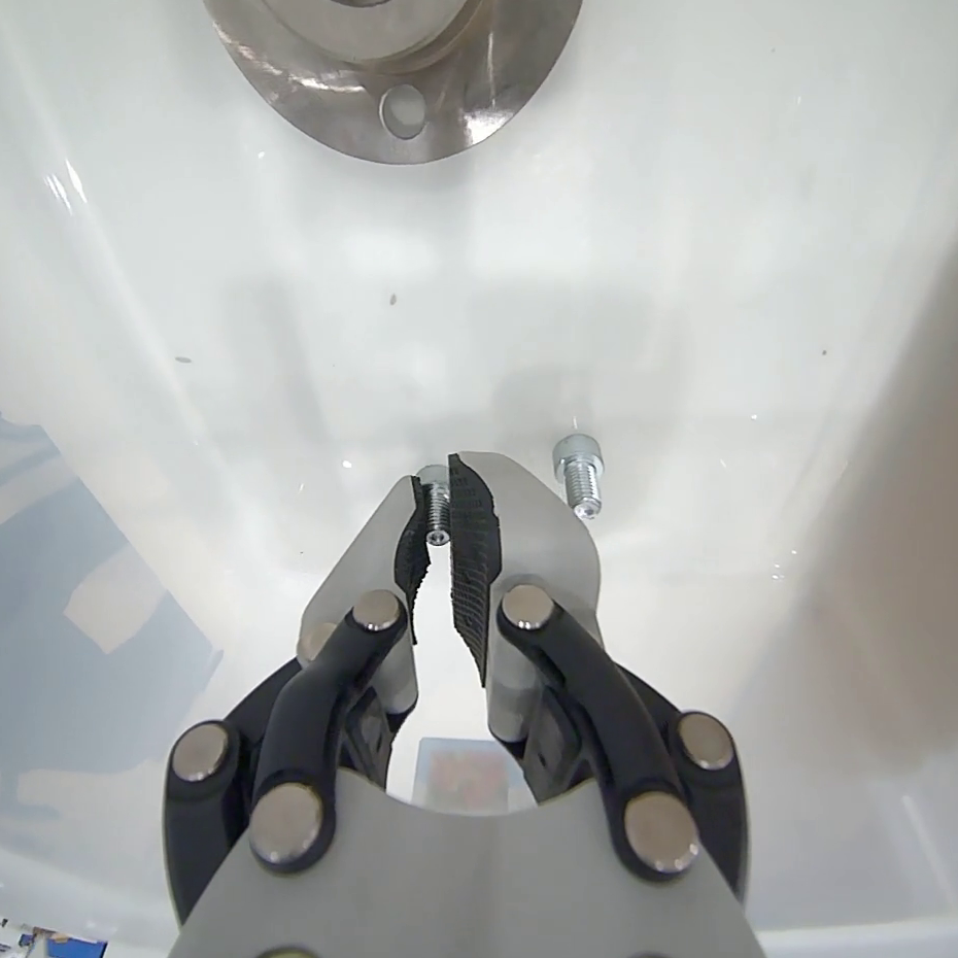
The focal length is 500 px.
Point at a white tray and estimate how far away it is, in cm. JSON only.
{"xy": [719, 270], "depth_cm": 9.5}
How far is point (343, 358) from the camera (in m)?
0.115
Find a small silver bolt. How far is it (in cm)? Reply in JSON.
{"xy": [431, 476], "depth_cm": 13.5}
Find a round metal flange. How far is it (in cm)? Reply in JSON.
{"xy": [507, 74], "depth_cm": 7.2}
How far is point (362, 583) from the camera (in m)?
0.096
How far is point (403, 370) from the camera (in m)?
0.117
